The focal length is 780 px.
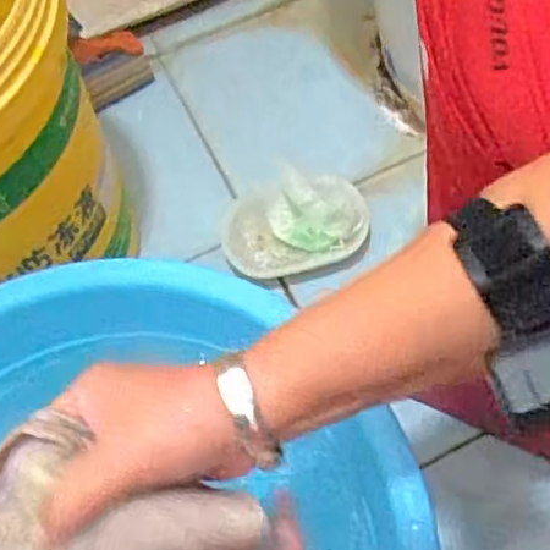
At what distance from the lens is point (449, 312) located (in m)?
0.325

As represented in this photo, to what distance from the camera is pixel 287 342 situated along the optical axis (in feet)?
1.123

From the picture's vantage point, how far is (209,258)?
80.6cm

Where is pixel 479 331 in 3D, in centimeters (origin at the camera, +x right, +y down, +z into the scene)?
(8.4, 2.3, 32.1)

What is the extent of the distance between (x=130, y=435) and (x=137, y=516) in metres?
0.035

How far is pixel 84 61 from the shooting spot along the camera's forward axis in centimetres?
90.3

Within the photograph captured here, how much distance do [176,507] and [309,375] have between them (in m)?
0.084

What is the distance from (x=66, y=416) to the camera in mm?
362

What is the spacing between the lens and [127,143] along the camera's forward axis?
913mm

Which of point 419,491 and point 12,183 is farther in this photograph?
point 12,183

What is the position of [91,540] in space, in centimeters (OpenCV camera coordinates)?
(-7.9, 11.4, 34.6)

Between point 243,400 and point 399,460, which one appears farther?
point 399,460

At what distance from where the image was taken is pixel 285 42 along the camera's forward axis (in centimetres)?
99.9

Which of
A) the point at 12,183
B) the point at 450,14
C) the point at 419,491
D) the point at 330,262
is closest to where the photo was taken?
the point at 450,14

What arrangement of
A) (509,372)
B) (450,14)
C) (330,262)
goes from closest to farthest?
(509,372), (450,14), (330,262)

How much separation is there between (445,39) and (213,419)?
0.239m

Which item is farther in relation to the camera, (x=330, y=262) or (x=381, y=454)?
(x=330, y=262)

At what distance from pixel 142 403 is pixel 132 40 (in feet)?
2.126

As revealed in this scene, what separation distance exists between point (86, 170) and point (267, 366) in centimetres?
40.4

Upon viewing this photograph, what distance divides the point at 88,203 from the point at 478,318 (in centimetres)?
43.8

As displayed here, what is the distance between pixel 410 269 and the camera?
1.112 ft

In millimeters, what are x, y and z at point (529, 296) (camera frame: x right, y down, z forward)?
(104, 9, 316)

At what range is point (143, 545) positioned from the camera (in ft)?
1.147
